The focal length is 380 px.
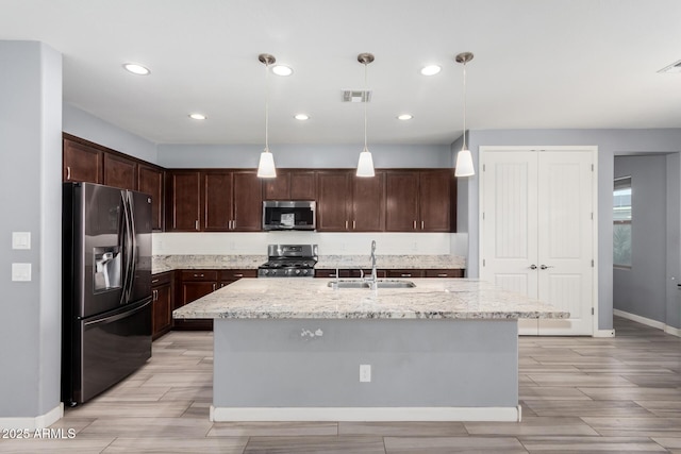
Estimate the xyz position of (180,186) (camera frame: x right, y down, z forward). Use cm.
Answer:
(-228, -57, 540)

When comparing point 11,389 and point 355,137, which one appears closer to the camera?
point 11,389

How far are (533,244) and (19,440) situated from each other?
17.0ft

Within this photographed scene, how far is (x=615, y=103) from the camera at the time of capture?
381 cm

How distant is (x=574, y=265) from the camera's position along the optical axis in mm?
4750

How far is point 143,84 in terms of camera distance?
3.31 metres

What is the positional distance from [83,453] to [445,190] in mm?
4737

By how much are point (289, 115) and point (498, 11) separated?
247 centimetres

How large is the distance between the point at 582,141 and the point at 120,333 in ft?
18.1

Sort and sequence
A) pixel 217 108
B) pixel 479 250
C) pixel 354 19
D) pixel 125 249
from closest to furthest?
1. pixel 354 19
2. pixel 125 249
3. pixel 217 108
4. pixel 479 250

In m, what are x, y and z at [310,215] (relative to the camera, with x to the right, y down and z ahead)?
(-0.42, -0.16, 5.30)

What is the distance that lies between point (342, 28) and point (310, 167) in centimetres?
323

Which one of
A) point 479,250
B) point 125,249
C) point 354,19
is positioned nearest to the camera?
point 354,19

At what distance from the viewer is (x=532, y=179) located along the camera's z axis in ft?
15.6

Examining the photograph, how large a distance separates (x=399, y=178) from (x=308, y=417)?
3.59m

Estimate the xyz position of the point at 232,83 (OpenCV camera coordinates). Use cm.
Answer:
(-93, -124, 329)

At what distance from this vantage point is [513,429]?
101 inches

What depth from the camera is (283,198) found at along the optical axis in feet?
17.8

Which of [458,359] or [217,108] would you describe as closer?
[458,359]

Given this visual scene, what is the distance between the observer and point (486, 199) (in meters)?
4.77

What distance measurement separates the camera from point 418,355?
2.63m

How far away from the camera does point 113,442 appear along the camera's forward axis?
7.97 feet
